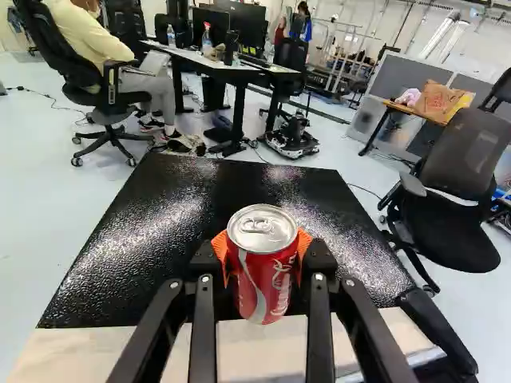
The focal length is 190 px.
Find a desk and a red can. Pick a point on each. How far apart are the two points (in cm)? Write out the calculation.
Desk: pixel (204, 65), depth: about 141.5 cm
Red can: pixel (263, 283), depth: about 14.2 cm
Offset across the image: about 116.6 cm
Depth offset = 141.5 - 14.2 = 127.3 cm
Straight-line distance = sqrt(offset across the image^2 + depth offset^2) = sqrt(116.6^2 + 127.3^2) = 172.6 cm
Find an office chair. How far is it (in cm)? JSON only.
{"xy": [471, 167], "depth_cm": 101.7}
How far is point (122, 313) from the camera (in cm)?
18.4
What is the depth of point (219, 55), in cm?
157.1
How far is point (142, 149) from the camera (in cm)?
182.9
